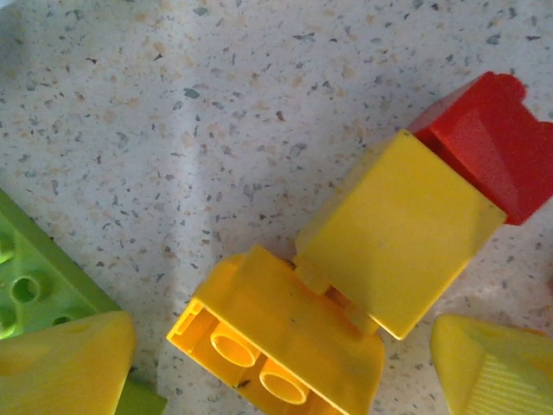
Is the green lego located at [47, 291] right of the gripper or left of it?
left
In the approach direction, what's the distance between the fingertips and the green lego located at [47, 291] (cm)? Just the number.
0.8
